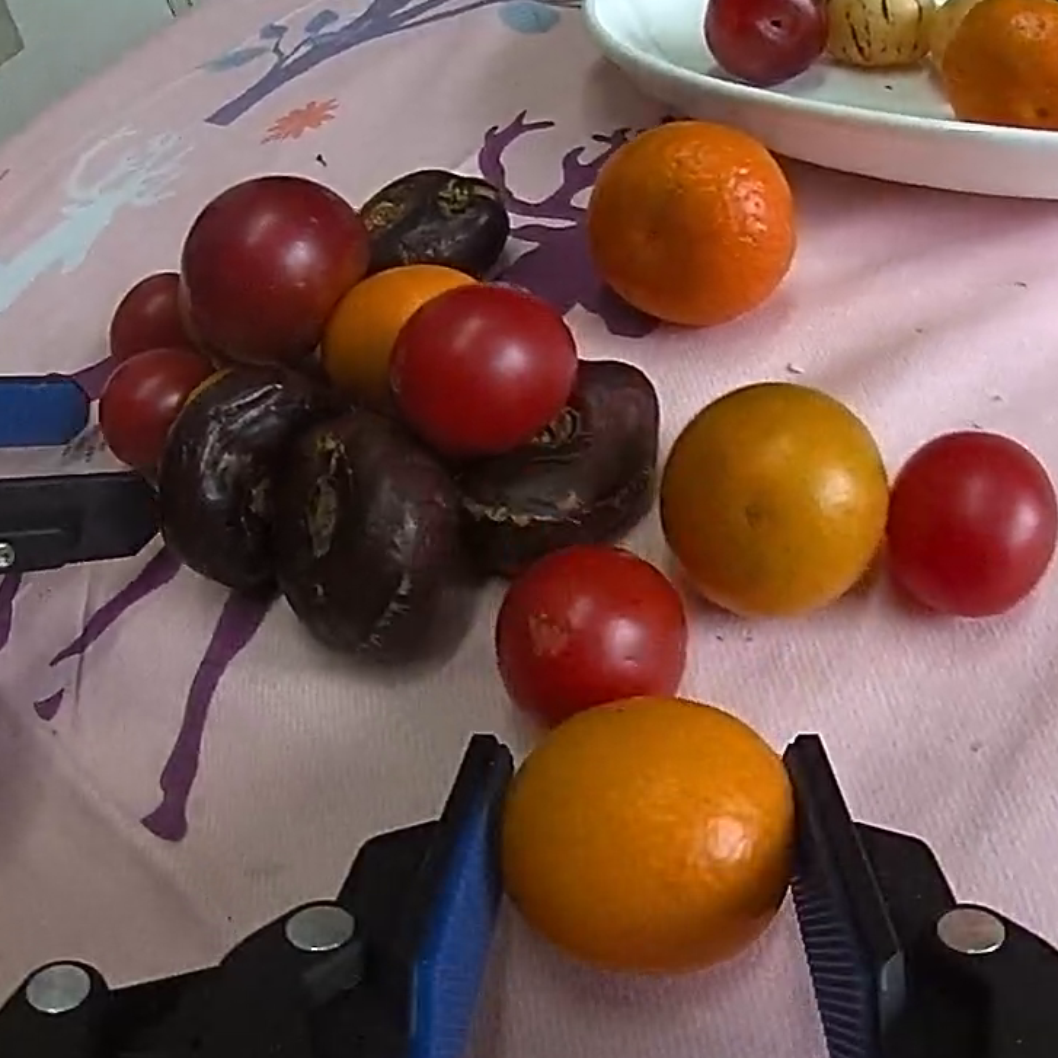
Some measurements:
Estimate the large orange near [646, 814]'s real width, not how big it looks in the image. 0.034 m.
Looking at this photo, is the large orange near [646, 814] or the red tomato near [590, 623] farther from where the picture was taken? The red tomato.
